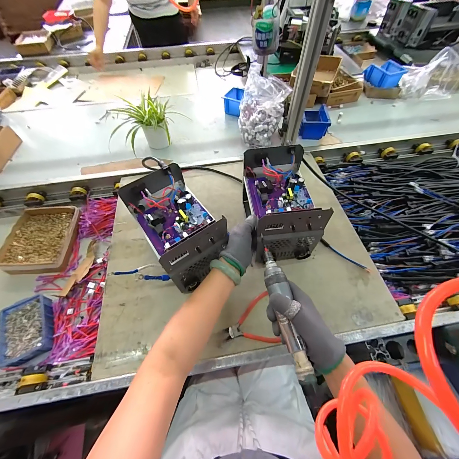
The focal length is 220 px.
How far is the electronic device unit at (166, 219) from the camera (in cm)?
50.4
